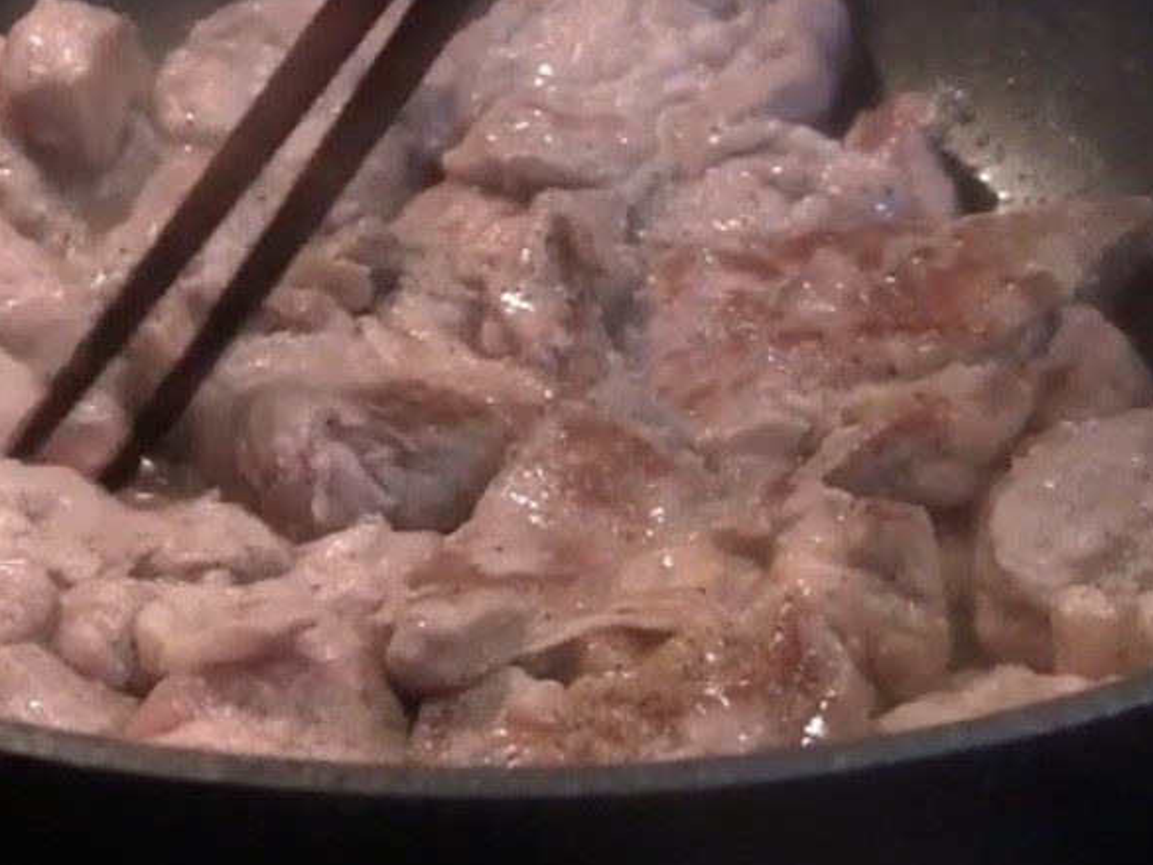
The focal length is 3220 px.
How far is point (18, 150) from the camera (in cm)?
54.3
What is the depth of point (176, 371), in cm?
48.8
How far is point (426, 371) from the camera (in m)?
0.485
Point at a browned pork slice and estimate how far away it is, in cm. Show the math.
Pixel: (864, 314)
Endpoints: (643, 369), (1144, 239)
Span in pixels = sqrt((1144 - 643)^2 + (369 - 239)^2) = 518 px
Real span: about 8.0 cm
Depth = focal length * real span / span in pixels = 3220 * 8.0 / 518 = 49.7 cm
